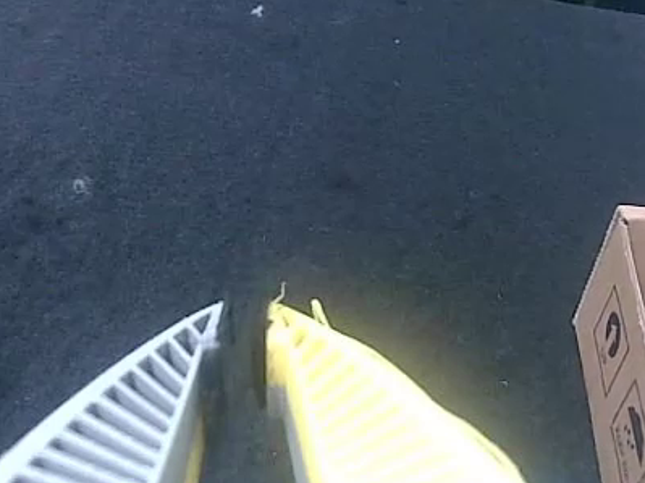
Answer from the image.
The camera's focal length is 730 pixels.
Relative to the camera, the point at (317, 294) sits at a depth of 0.245 meters.
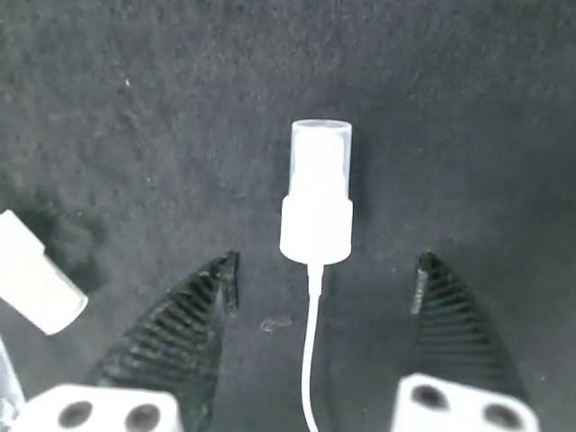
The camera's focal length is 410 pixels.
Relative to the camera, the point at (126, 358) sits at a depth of 0.087 meters.
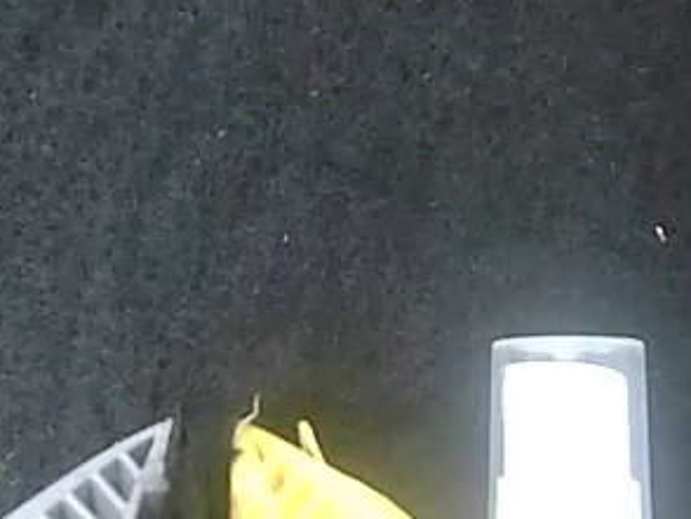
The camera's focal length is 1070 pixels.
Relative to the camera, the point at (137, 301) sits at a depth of 0.137 meters.
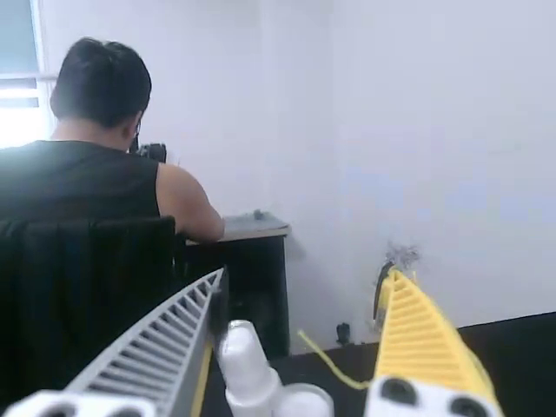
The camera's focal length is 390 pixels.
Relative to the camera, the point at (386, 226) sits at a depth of 1.305 meters.
